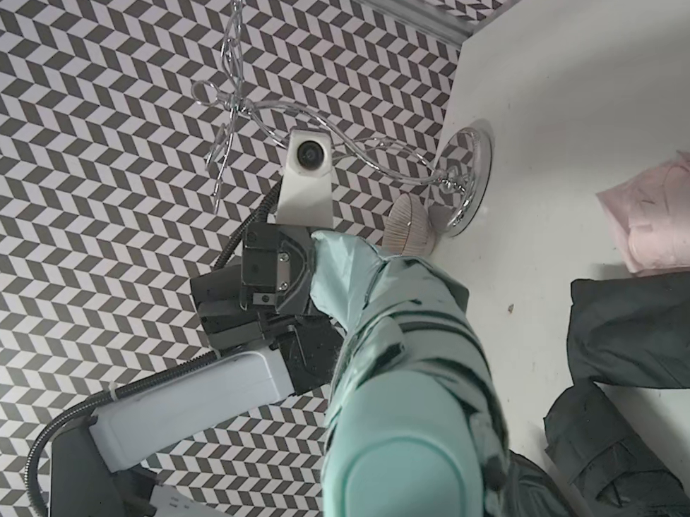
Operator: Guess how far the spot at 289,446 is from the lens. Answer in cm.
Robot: 80.5
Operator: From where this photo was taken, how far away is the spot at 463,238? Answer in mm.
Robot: 609
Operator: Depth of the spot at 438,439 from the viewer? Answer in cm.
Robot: 6.5
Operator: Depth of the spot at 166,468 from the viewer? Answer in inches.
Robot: 29.7
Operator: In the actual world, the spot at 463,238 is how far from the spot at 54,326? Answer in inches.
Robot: 23.1
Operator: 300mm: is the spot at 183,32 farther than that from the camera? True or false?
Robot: true
